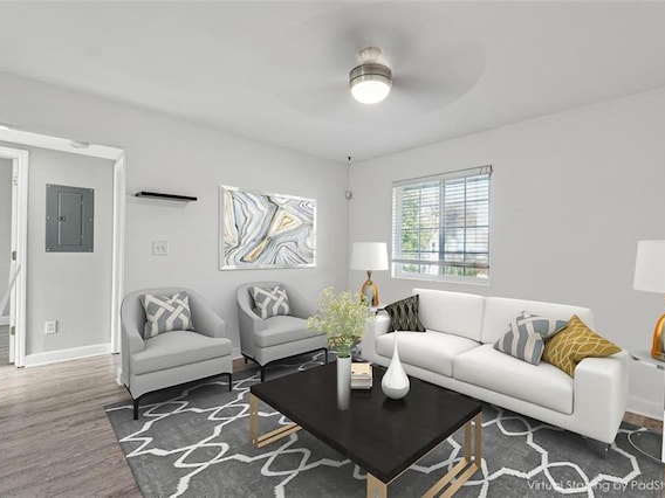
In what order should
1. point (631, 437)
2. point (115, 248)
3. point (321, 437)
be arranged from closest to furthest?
1. point (321, 437)
2. point (631, 437)
3. point (115, 248)

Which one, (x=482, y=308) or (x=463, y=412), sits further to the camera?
(x=482, y=308)

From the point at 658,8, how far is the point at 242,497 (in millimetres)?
3351

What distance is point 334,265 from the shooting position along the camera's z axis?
4967 mm

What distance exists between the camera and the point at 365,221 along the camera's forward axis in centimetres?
487

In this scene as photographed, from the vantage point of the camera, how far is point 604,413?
6.38 ft

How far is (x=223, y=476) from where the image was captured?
1.90 metres

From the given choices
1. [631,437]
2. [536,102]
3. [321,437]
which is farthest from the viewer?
[536,102]

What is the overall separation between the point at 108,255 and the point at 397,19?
13.1 feet

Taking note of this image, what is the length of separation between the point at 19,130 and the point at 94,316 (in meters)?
2.14

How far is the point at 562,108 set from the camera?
2960 mm

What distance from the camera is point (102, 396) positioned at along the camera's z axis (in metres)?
2.93

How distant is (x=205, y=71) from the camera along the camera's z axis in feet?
8.35

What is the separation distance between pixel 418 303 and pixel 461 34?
2.40 m

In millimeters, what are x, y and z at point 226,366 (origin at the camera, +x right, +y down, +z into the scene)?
(-917, 1026, 2978)

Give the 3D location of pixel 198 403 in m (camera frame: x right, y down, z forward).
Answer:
(-1.08, 1.26, 2.78)

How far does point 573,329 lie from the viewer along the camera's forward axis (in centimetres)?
235

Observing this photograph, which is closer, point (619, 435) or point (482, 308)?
point (619, 435)

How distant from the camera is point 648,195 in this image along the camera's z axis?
2596 millimetres

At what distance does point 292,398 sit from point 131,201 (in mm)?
2447

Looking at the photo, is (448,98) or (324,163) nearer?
(448,98)

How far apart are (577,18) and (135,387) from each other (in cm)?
370

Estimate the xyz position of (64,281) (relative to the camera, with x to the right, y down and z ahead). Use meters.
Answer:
(-2.95, 0.36, 3.85)
